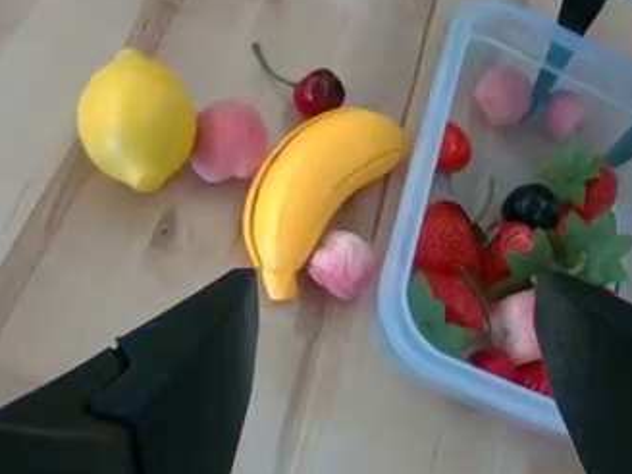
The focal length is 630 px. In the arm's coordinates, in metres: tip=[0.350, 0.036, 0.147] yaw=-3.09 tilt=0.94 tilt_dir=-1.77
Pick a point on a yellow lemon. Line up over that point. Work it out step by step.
Yellow lemon: at (133, 110)
Spot straight below the gripper: (242, 435)
Gap right in the image ≈ -0.058 m
Gap up in the image ≈ 0.101 m
Image right, in the arm's axes = (cos(yaw), sin(yaw)) = (cos(-3.09), sin(-3.09)) = (-0.999, -0.052)
Image up, in the arm's axes = (-sin(yaw), cos(yaw)) = (0.052, -0.999)
Move = gap right × image right + gap up × image up = -0.058 × (-0.999, -0.052) + 0.101 × (0.052, -0.999) = (0.063, -0.098) m
New position = tip + move = (0.350, 0.036) + (0.063, -0.098) = (0.413, -0.062) m
Length of the move = √(0.063² + (-0.098)²) = 0.117 m
Lined up already (within 0.02 m)? 0.117 ≥ 0.02, so no
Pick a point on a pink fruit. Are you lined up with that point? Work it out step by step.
Pink fruit: at (232, 133)
Spot straight below the gripper: (242, 435)
Gap right in the image ≈ -0.020 m
Gap up in the image ≈ 0.108 m
Image right, in the arm's axes = (cos(yaw), sin(yaw)) = (cos(-3.09), sin(-3.09)) = (-0.999, -0.052)
Image up, in the arm's axes = (-sin(yaw), cos(yaw)) = (0.052, -0.999)
Move = gap right × image right + gap up × image up = -0.020 × (-0.999, -0.052) + 0.108 × (0.052, -0.999) = (0.026, -0.107) m
New position = tip + move = (0.350, 0.036) + (0.026, -0.107) = (0.376, -0.071) m
Length of the move = √(0.026² + (-0.107)²) = 0.110 m
Lined up (within 0.02 m)? 0.110 ≥ 0.02, so no
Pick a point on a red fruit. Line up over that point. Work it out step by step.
Red fruit: at (446, 255)
Spot straight below the gripper: (242, 435)
Gap right in the image ≈ 0.072 m
Gap up in the image ≈ 0.070 m
Image right, in the arm's axes = (cos(yaw), sin(yaw)) = (cos(-3.09), sin(-3.09)) = (-0.999, -0.052)
Image up, in the arm's axes = (-sin(yaw), cos(yaw)) = (0.052, -0.999)
Move = gap right × image right + gap up × image up = 0.072 × (-0.999, -0.052) + 0.070 × (0.052, -0.999) = (-0.068, -0.074) m
New position = tip + move = (0.350, 0.036) + (-0.068, -0.074) = (0.282, -0.038) m
Length of the move = √((-0.068)² + (-0.074)²) = 0.100 m
Lined up already (within 0.02 m)? 0.100 ≥ 0.02, so no
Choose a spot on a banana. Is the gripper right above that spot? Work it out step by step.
Banana: at (347, 145)
Spot straight below the gripper: (242, 435)
Gap right in the image ≈ 0.028 m
Gap up in the image ≈ 0.111 m
Image right, in the arm's axes = (cos(yaw), sin(yaw)) = (cos(-3.09), sin(-3.09)) = (-0.999, -0.052)
Image up, in the arm's axes = (-sin(yaw), cos(yaw)) = (0.052, -0.999)
Move = gap right × image right + gap up × image up = 0.028 × (-0.999, -0.052) + 0.111 × (0.052, -0.999) = (-0.022, -0.112) m
New position = tip + move = (0.350, 0.036) + (-0.022, -0.112) = (0.328, -0.076) m
Length of the move = √((-0.022)² + (-0.112)²) = 0.114 m
Lined up (within 0.02 m)? 0.114 ≥ 0.02, so no
